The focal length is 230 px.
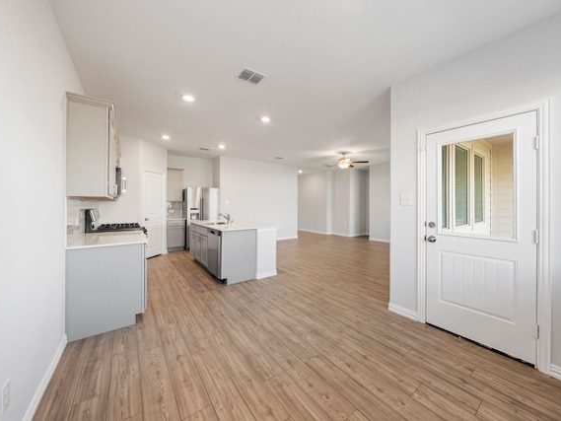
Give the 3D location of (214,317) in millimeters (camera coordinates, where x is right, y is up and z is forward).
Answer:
(-760, -1252, 2684)

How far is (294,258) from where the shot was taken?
5.59 metres

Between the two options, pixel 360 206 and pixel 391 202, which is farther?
pixel 360 206

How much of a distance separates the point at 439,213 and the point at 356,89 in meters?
1.86

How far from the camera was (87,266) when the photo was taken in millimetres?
2302

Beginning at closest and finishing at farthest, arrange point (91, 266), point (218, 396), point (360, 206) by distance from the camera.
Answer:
point (218, 396)
point (91, 266)
point (360, 206)

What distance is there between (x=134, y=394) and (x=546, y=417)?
105 inches

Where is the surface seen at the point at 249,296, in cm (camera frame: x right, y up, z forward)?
(-43, -124, 331)

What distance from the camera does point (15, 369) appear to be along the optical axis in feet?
4.26

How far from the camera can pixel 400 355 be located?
198cm

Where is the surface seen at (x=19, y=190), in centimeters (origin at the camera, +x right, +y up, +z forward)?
(-148, 11, 135)

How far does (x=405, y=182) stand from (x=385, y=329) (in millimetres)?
1656

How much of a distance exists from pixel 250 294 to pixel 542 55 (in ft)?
12.8

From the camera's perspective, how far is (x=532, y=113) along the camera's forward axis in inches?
71.0

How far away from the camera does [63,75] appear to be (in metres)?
2.20

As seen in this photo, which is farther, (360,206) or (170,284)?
(360,206)

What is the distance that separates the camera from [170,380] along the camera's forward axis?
1.74 metres

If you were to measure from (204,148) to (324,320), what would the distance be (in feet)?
17.3

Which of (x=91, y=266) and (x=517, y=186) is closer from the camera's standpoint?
(x=517, y=186)

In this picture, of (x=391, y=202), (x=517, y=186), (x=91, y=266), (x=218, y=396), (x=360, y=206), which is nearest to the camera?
(x=218, y=396)

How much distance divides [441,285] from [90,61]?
447 centimetres

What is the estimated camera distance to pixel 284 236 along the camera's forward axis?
858 cm

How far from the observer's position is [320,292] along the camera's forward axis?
3.43 m
